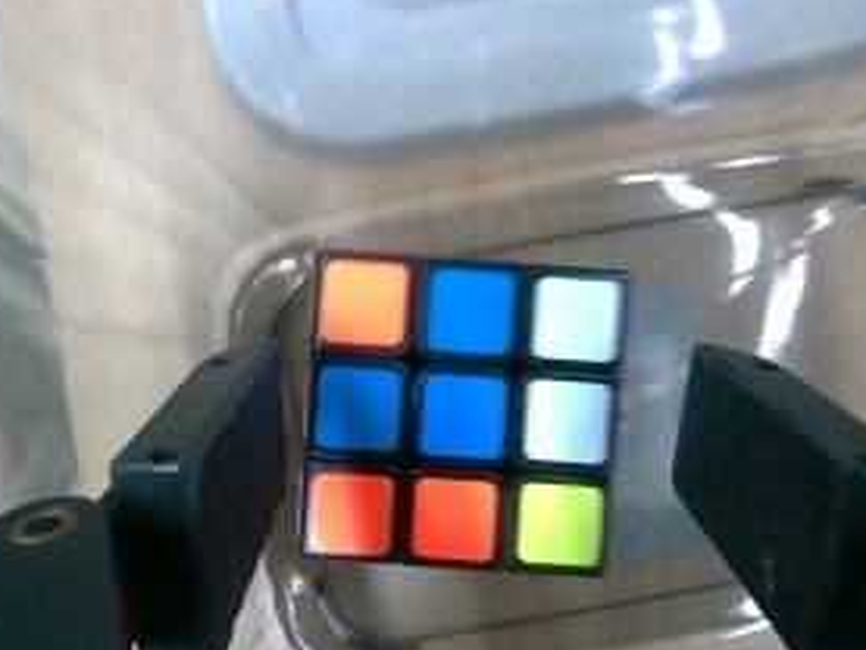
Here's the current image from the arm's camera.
estimated width of the scrambled puzzle cube @ <464, 367>: 4.3cm
